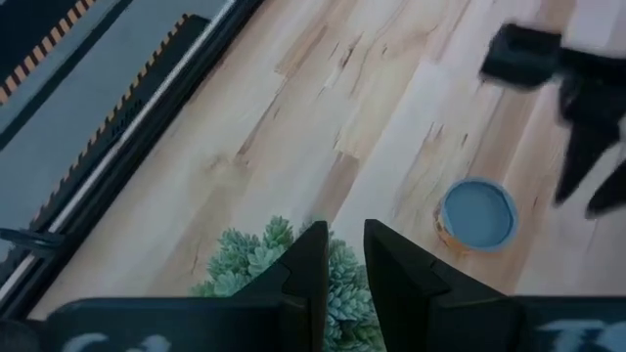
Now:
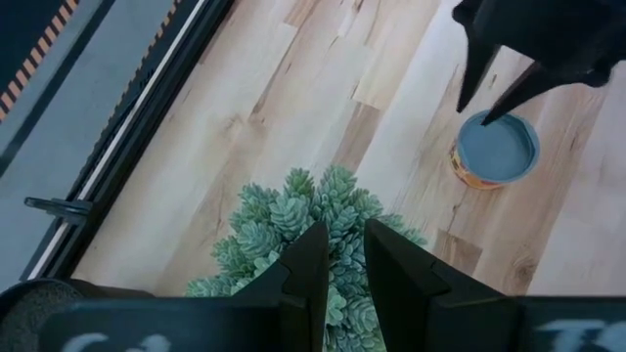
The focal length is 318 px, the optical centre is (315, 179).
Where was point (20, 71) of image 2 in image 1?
[1, 88]
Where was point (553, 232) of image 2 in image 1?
[517, 286]
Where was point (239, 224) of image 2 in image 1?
[216, 271]
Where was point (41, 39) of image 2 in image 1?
[28, 58]
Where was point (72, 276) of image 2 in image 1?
[29, 316]
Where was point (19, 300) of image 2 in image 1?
out of view
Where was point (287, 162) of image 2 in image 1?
[267, 206]
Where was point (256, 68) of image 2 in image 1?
[245, 112]
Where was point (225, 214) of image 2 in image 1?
[203, 254]
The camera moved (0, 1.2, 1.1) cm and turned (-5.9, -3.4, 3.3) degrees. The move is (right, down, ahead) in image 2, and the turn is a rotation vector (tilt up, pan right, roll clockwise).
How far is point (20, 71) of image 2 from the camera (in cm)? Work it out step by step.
In image 1: (1, 88)
Lens distortion: small
Corrected for the turn = (1, 88) rotated by (5.9, 3.4, -3.3) degrees = (22, 75)
Parallax in y = 75 − 71 = 4 px, too small to triangulate
Depth ≈ 164.9 cm
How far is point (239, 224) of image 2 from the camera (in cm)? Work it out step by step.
In image 1: (216, 271)
Lens distortion: small
Corrected for the turn = (216, 271) rotated by (5.9, 3.4, -3.3) degrees = (243, 240)
Parallax in y = 240 − 224 = 16 px
Pixels from centre = 240 − 179 = 61 px
Depth = (focal length × move down − pixels from centre × move ahead) / parallax = (318 × 1.2 − 61 × 1.1) / 16 = (381.6 − 67.1) / 16 = 314.5 / 16 = 19.7 cm
